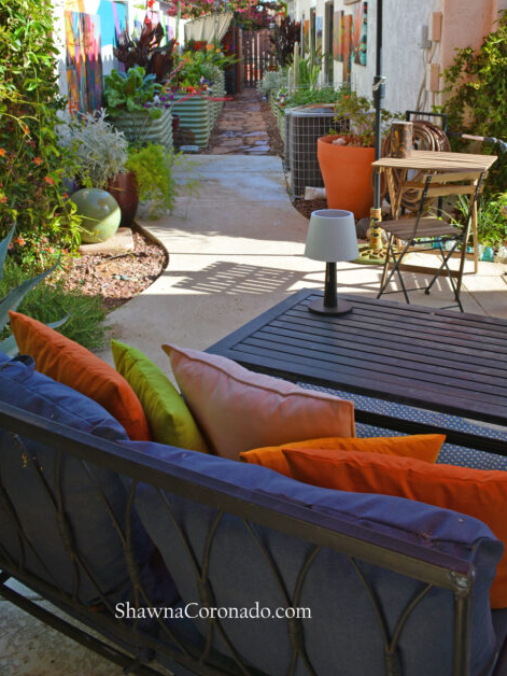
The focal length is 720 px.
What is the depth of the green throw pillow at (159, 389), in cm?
173.6
